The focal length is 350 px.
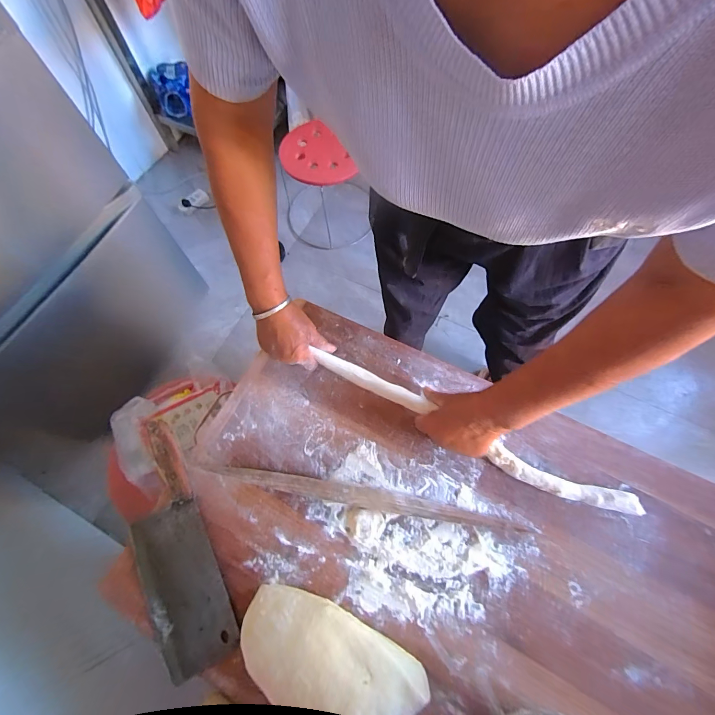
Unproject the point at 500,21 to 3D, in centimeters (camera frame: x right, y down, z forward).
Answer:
(6.5, -15.2, 15.8)

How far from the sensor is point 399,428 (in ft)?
1.633

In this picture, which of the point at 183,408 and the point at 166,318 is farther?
the point at 166,318

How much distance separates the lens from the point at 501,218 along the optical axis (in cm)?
25.8

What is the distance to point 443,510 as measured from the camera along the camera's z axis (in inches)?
17.24

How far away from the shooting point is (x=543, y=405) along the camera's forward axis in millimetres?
354

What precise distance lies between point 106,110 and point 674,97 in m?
1.696

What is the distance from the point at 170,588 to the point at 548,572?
465mm

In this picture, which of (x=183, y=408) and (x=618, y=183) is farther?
(x=183, y=408)

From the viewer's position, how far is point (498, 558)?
433 millimetres

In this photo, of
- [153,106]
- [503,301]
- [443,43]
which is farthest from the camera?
[153,106]

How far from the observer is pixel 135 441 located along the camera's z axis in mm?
588

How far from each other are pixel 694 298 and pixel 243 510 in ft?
1.695

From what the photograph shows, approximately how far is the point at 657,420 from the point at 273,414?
1171 mm

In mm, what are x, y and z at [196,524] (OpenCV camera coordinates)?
(-208, 217, 453)

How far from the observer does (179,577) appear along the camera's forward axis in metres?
0.437

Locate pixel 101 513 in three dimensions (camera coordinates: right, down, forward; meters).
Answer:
(-0.729, 0.444, 0.998)

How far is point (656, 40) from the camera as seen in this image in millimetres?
146

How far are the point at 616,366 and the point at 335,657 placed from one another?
39.8 centimetres

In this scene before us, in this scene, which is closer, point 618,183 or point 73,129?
point 618,183

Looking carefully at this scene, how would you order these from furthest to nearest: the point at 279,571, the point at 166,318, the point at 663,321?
the point at 166,318 > the point at 279,571 > the point at 663,321

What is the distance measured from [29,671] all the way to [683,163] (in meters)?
1.484

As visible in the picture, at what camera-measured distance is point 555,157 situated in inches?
7.98
